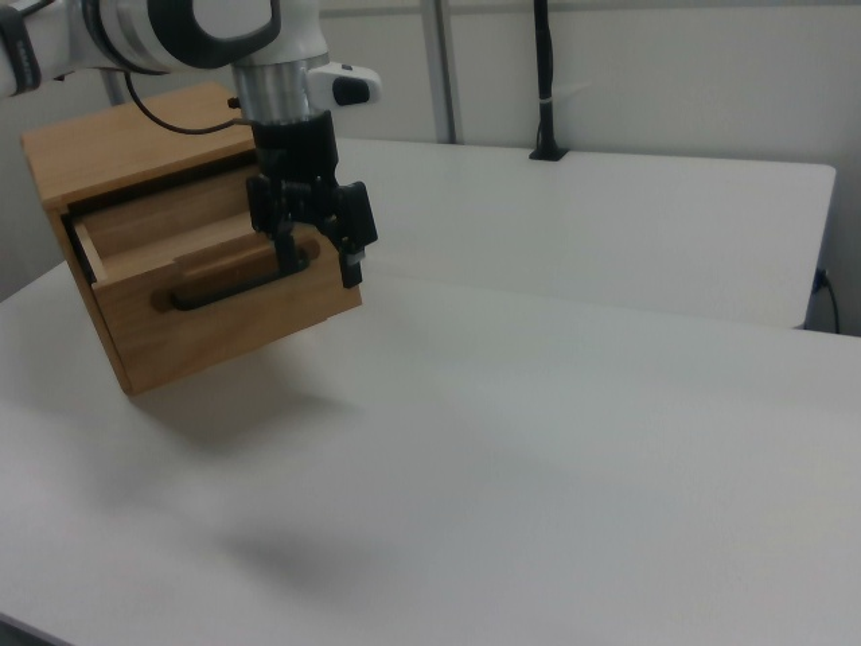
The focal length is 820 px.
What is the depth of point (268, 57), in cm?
69.7
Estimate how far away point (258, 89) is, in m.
0.711
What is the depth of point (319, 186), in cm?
76.1
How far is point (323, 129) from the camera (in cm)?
74.8
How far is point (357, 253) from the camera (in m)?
0.785
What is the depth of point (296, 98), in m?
0.715
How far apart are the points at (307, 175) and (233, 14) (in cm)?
16.1
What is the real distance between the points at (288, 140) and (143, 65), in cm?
13.4
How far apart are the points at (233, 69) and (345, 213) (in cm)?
15.9
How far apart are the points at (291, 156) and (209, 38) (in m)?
0.140
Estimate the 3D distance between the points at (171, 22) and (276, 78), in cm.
11.2
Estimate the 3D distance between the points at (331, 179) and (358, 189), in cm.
3.1
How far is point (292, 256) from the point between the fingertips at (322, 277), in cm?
4.6
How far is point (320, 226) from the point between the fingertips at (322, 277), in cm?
7.4
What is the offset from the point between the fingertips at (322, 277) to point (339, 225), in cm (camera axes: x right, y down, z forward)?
2.4, -4.7, -5.3
